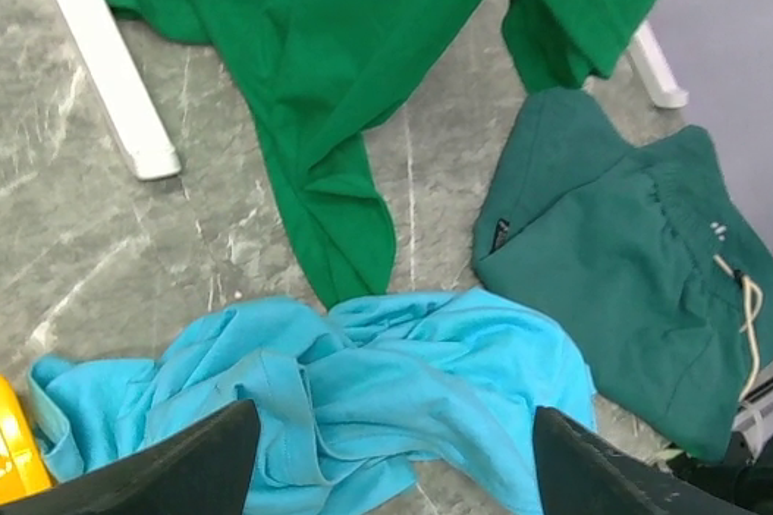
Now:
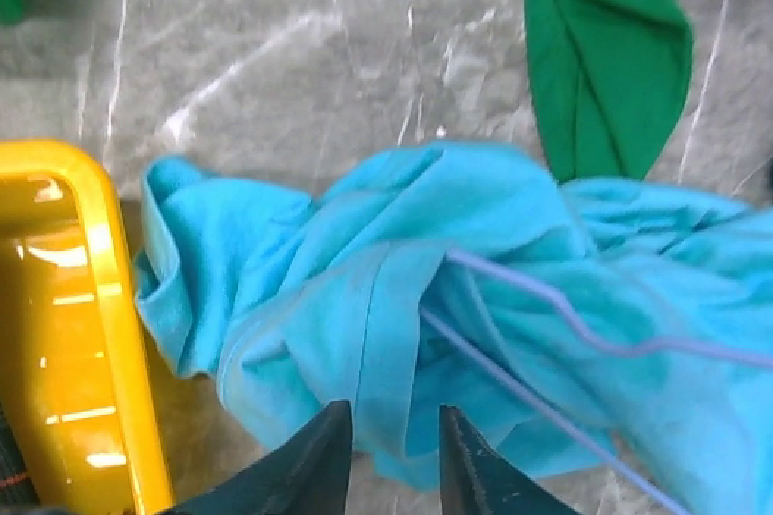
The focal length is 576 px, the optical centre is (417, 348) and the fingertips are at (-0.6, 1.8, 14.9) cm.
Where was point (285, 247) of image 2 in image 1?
[144, 396]
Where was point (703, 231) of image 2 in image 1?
[428, 316]
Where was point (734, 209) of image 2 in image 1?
[445, 298]
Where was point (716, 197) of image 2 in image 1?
[432, 293]
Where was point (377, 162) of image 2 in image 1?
[196, 325]
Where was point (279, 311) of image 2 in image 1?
[151, 437]
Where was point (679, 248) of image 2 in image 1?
[416, 331]
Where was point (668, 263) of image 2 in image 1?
[410, 342]
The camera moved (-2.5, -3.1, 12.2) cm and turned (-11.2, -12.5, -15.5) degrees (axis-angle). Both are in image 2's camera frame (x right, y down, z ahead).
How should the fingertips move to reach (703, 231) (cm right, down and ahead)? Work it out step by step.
In image 1: (428, 316)
Lens distortion: small
Corrected for the turn = (428, 316) rotated by (11.2, 12.5, 15.5) degrees = (582, 221)
Disparity in x = 582 − 703 = -121 px
Pixels from centre = 582 − 417 = 165 px
Depth = (focal length × move right − pixels from centre × move ahead) / disparity = (576 × (-2.5) − 165 × 12.2) / (-121) = (-1440 − 2013) / (-121) = -3453 / (-121) = 28.5 cm
Right of the camera ≈ 14.3 cm
Down from the camera ≈ -5.9 cm
From the fingertips = (right, down, depth) − fingertips = (14.3, -5.9, 28.5) − (-0.6, 1.8, 14.9) = (14.9, -7.7, 13.6) cm
Is that point where the fingertips would close? no
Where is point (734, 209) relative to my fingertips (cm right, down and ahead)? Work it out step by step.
In image 1: (445, 298)
Lens distortion: small
Corrected for the turn = (445, 298) rotated by (11.2, 12.5, 15.5) degrees = (606, 206)
Disparity in x = 606 − 734 = -128 px
Pixels from centre = 606 − 417 = 189 px
Depth = (focal length × move right − pixels from centre × move ahead) / disparity = (576 × (-2.5) − 189 × 12.2) / (-128) = (-1440 − 2305.8) / (-128) = -3745.8 / (-128) = 29.3 cm
Right of the camera ≈ 16.3 cm
Down from the camera ≈ -7.2 cm
From the fingertips = (right, down, depth) − fingertips = (16.3, -7.2, 29.3) − (-0.6, 1.8, 14.9) = (16.9, -9.0, 14.4) cm
Is that point where the fingertips would close? no
